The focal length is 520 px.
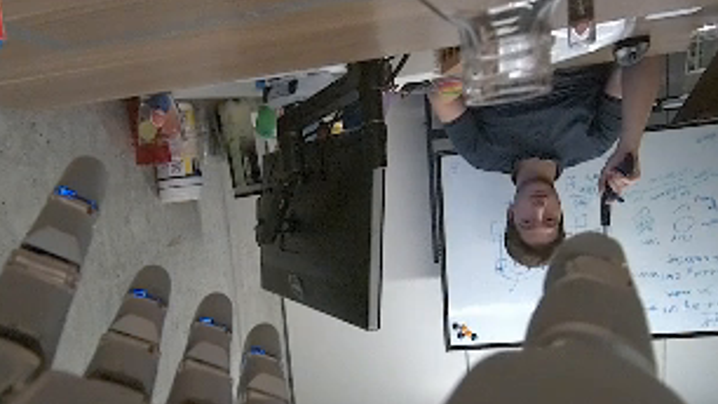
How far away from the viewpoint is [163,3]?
445 millimetres

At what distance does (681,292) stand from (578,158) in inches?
31.15

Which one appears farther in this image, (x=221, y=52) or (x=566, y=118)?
(x=566, y=118)

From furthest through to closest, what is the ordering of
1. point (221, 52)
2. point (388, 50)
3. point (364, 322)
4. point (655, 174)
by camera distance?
1. point (655, 174)
2. point (364, 322)
3. point (388, 50)
4. point (221, 52)

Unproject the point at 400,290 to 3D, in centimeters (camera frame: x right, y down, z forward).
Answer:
(19.1, 40.7, 254.4)

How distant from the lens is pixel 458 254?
2254 millimetres

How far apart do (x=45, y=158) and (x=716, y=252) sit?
2342 mm

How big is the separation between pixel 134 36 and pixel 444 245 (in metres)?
1.861

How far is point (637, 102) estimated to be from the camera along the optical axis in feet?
5.381

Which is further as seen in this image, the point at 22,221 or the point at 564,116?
the point at 564,116

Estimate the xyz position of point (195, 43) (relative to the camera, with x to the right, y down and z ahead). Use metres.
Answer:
(-0.176, -0.153, 0.567)

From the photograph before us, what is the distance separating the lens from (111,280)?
972 millimetres

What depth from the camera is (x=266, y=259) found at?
1.447 meters

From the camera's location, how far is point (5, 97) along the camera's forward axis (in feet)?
2.180

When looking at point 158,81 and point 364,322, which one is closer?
point 158,81

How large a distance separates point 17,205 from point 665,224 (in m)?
2.238

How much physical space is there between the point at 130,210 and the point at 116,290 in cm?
17.9

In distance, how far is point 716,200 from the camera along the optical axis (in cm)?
217.9

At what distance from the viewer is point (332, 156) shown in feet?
3.716

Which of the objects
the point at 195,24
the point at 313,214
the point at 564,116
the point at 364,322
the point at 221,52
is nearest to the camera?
the point at 195,24

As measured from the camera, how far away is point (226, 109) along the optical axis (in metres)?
1.279

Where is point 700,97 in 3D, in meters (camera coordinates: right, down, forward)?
(0.631, -0.168, 1.095)

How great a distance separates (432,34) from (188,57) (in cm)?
28.9
